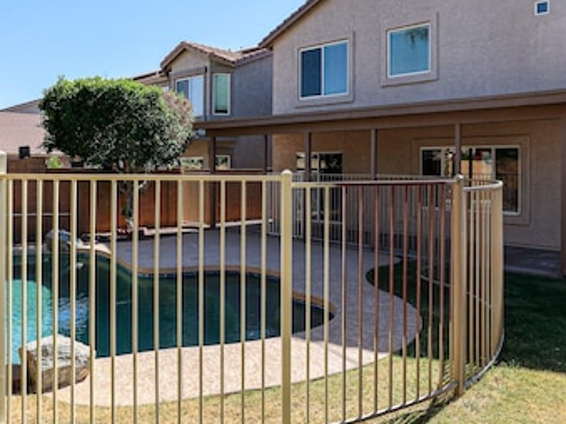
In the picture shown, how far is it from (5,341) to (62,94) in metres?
12.7

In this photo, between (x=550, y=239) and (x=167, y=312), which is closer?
(x=167, y=312)

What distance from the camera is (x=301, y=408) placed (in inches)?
181

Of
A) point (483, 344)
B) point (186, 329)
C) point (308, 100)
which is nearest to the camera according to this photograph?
point (483, 344)

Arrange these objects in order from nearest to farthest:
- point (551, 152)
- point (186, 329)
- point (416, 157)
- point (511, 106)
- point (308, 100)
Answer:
point (186, 329), point (511, 106), point (551, 152), point (416, 157), point (308, 100)

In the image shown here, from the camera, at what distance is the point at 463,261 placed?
179 inches

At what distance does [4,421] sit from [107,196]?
13.1 metres

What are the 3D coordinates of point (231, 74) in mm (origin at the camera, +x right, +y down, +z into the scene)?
(-2086, -5725, 21271)

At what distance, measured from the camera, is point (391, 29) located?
14.4 metres

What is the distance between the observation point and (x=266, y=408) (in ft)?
15.0

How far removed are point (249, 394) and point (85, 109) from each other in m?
12.3

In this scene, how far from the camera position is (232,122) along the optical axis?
15519mm

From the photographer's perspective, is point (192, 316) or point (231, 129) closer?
point (192, 316)

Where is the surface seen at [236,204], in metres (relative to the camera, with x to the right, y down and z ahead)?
(-1.60, -0.31, 18.58)

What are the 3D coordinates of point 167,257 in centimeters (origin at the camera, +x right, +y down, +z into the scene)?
(-260, 102, 1227)

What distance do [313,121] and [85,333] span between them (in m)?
7.94

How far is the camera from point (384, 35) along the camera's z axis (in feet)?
47.9

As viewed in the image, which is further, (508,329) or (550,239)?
(550,239)

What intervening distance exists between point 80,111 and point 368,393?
42.2 ft

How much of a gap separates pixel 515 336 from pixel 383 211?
8.79 metres

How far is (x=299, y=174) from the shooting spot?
15.4 metres

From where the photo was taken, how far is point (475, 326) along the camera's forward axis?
5.24 metres

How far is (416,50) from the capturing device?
14020 mm
